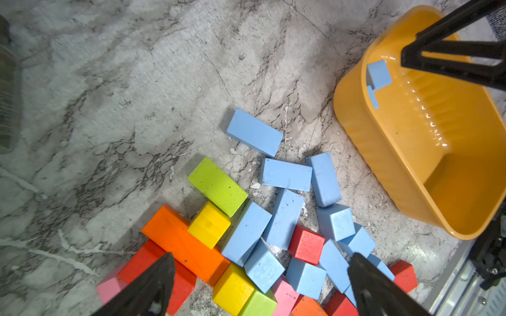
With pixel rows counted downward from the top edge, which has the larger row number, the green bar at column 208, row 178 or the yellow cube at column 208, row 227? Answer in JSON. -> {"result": "the yellow cube"}
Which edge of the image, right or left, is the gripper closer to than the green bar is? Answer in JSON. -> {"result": "right"}
